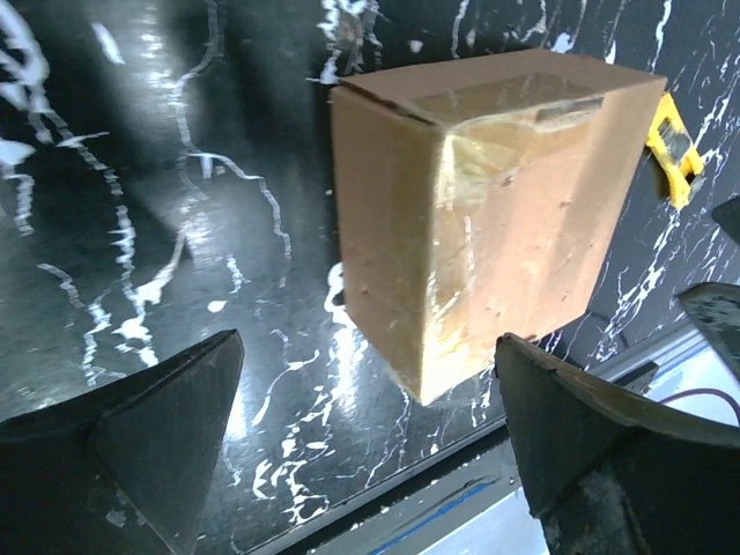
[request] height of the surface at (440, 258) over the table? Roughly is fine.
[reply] approx. 6 cm
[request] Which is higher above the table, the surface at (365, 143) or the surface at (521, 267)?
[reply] the surface at (521, 267)
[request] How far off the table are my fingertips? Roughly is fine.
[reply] approx. 6 cm
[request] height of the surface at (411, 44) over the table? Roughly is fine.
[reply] approx. 0 cm
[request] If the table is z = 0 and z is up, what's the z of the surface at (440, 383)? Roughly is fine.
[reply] approx. 6 cm
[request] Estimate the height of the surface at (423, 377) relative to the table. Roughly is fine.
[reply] approx. 6 cm
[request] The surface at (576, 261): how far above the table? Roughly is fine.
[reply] approx. 6 cm
